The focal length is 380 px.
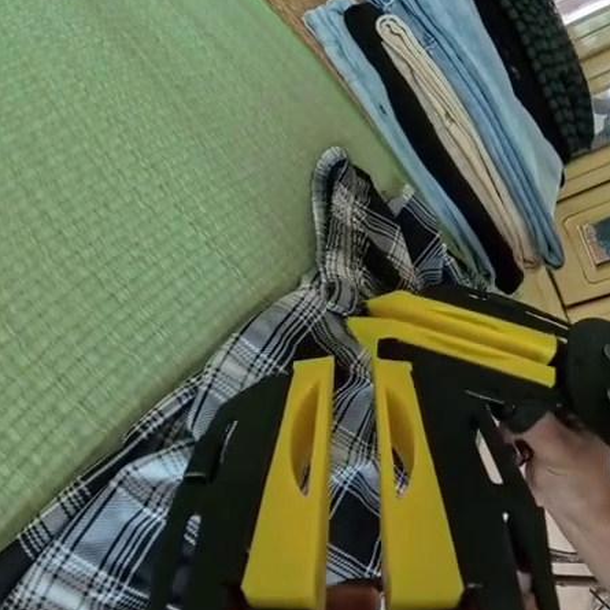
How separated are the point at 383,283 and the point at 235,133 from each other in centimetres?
17.2

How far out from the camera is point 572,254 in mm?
1241

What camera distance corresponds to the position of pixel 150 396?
0.644ft

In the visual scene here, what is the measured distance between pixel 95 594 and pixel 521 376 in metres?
0.22

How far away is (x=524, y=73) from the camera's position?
0.61 metres

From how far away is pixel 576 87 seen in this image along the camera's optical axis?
57.2 centimetres

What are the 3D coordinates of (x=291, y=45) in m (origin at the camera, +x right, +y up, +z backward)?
(-0.023, 0.299, -0.400)

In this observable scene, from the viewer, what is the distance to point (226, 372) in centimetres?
21.7

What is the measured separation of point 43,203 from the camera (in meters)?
0.20

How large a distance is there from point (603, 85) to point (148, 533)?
147.1 centimetres

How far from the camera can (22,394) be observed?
0.16 m

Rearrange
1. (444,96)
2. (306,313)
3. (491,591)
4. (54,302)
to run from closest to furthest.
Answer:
(491,591), (54,302), (306,313), (444,96)

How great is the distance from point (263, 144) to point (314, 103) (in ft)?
0.35

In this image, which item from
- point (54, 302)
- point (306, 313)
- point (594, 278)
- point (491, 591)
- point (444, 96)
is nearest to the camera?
point (491, 591)

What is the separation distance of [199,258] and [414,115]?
327mm

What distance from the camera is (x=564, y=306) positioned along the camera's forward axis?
1.34 metres

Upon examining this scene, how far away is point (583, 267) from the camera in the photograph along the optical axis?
4.034ft

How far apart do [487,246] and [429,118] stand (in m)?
0.17

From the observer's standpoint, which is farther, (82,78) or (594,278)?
(594,278)

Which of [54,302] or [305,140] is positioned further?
[305,140]

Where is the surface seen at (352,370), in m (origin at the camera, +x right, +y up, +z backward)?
(0.033, -0.045, -0.265)

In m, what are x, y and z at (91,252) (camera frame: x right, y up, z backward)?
(-0.121, 0.033, -0.205)
